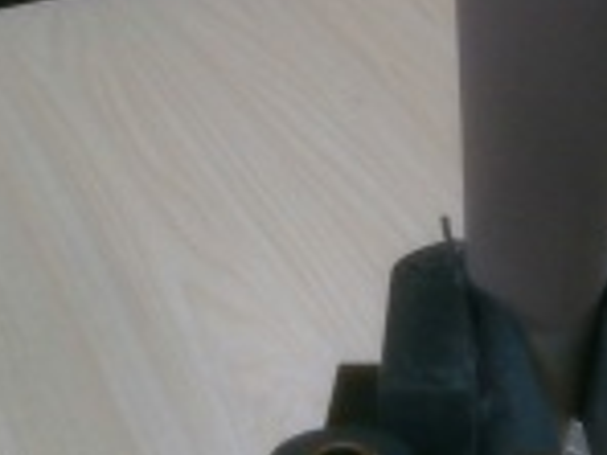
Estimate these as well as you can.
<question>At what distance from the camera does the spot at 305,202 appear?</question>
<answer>about 49 cm</answer>
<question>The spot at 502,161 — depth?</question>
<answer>about 8 cm</answer>
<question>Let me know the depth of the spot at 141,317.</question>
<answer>about 44 cm</answer>
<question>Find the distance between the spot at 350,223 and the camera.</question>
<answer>about 48 cm</answer>
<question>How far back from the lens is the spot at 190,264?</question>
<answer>about 46 cm</answer>
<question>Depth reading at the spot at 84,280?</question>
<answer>about 46 cm</answer>
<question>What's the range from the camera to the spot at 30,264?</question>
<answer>about 47 cm</answer>
